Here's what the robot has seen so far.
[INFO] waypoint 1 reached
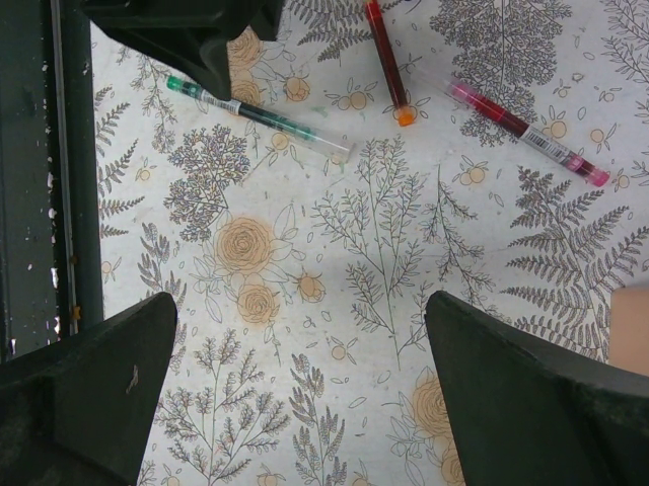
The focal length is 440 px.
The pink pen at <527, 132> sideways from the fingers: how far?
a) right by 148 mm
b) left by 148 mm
a)
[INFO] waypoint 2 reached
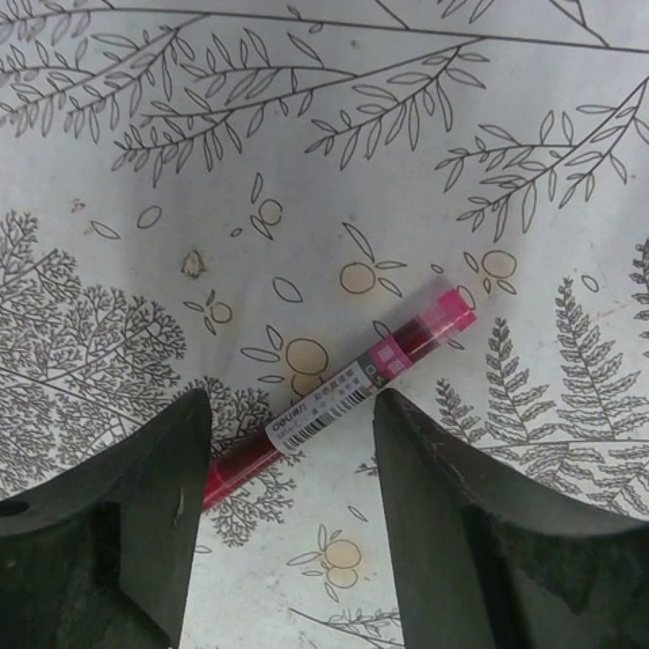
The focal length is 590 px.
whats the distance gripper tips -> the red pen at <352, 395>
15 mm
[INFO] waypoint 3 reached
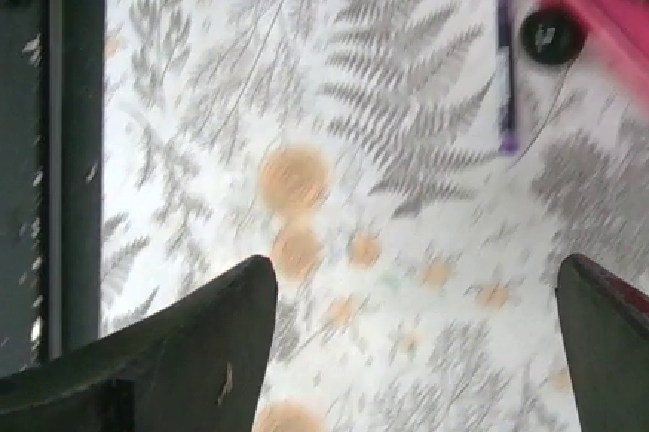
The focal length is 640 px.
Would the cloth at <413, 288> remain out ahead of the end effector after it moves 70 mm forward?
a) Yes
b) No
a)
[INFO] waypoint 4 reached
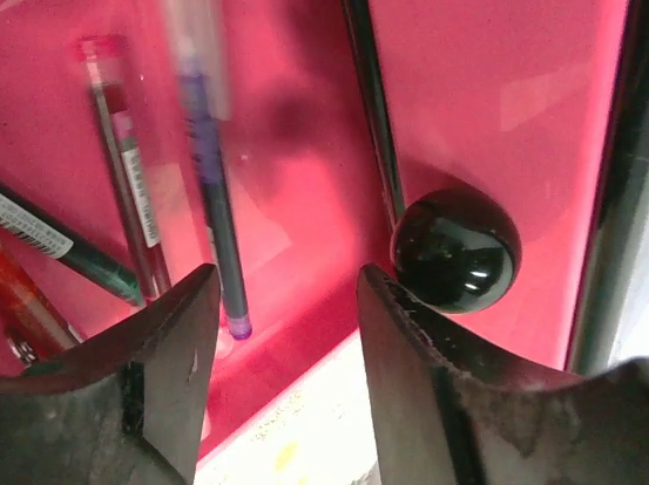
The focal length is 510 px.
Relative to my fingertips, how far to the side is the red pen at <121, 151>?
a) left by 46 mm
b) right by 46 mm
a)
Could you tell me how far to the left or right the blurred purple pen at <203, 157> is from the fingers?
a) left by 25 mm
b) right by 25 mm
a)
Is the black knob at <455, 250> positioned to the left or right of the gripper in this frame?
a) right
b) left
a)
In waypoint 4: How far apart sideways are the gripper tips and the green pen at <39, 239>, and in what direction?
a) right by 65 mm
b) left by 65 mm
b)
